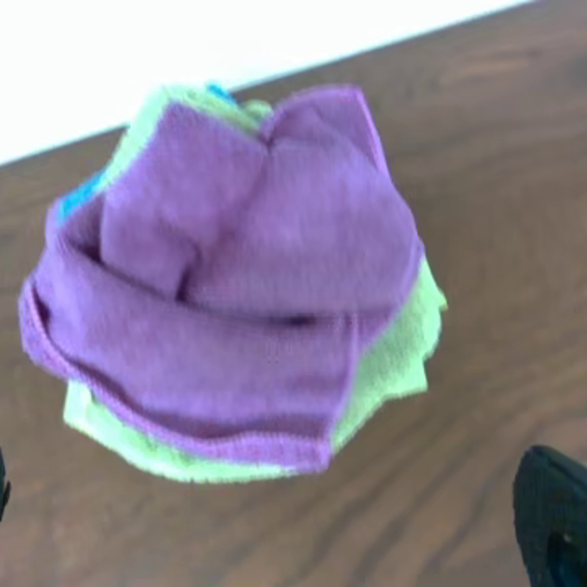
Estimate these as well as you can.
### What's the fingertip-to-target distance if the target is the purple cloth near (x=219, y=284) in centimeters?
The purple cloth near (x=219, y=284) lies roughly 12.2 centimetres from the fingertips.

